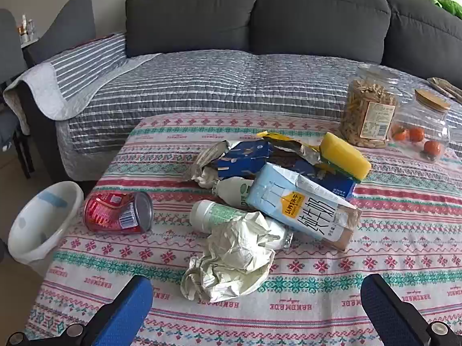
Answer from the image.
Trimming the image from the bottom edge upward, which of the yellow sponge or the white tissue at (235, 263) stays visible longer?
the yellow sponge
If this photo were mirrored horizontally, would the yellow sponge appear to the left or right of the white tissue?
left
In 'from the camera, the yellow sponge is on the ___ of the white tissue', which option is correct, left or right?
right
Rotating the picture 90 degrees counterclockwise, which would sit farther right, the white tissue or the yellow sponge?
the white tissue
